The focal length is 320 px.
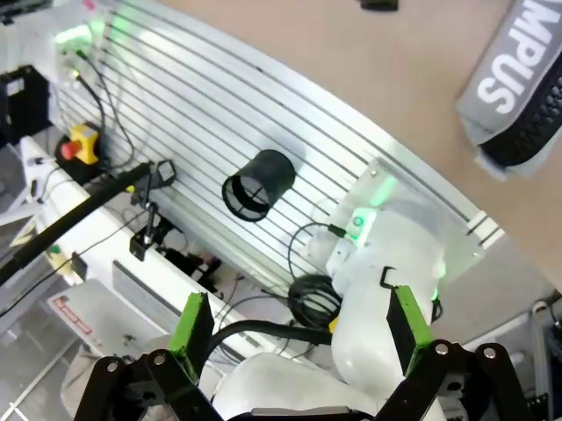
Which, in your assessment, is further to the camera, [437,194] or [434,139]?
[437,194]

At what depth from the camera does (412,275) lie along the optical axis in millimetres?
371

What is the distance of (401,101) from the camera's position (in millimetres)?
266

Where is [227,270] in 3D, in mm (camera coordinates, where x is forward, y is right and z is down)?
(734, -123, 123)

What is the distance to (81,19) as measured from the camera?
19.28 inches

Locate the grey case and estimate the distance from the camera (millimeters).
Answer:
[518,89], 181 millimeters

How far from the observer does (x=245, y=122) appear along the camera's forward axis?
1.681 ft

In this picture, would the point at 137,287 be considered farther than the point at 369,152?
Yes

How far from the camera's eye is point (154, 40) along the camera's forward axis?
48.9 centimetres

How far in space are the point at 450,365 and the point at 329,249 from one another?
0.49 meters

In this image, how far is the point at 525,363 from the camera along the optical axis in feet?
4.58

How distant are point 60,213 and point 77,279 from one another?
312 millimetres

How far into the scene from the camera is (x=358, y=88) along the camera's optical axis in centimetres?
27.7

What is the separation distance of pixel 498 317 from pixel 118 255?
175.7cm

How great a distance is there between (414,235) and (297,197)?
0.699ft

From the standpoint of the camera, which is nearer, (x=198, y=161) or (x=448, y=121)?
(x=448, y=121)

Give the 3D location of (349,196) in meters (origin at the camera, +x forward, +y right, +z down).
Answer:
(0.493, 0.107, -0.033)

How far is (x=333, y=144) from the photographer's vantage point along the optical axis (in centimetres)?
47.0
